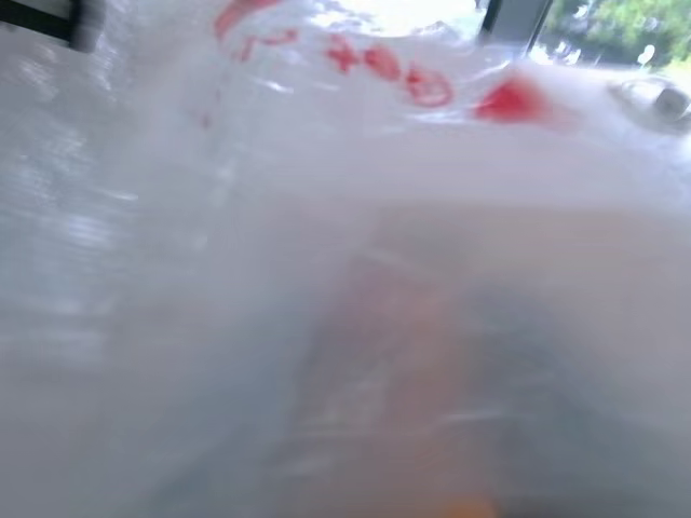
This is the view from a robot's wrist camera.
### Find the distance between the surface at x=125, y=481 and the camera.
0.150 metres

